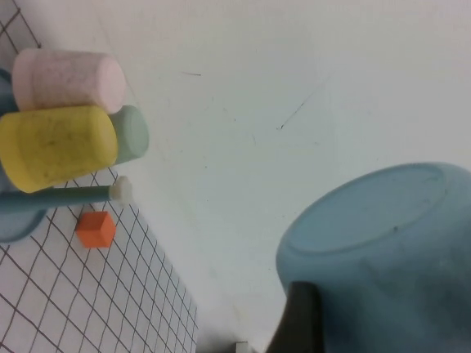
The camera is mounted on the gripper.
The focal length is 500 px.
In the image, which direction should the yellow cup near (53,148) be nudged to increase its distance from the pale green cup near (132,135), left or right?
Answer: left
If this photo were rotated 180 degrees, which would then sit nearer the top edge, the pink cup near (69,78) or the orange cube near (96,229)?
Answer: the orange cube
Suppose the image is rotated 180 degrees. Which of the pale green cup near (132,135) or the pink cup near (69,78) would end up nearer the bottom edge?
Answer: the pink cup
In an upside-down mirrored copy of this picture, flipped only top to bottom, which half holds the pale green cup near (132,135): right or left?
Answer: left
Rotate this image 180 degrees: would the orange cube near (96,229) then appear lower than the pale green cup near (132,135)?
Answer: no
